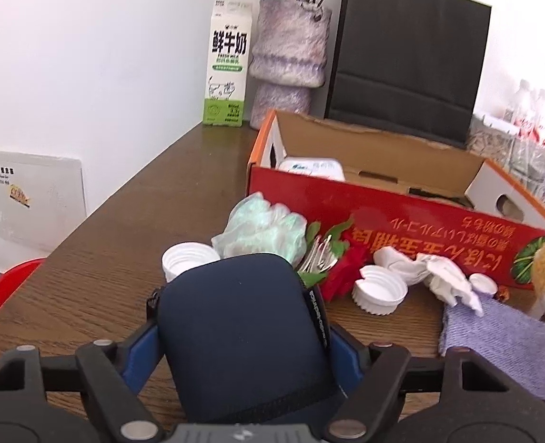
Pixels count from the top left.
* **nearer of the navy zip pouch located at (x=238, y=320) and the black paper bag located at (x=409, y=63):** The navy zip pouch.
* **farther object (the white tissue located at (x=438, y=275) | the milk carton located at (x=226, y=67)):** The milk carton.
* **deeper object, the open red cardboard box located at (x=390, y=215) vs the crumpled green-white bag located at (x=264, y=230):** The open red cardboard box.
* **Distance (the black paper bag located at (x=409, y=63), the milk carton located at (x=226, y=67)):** 31 cm.
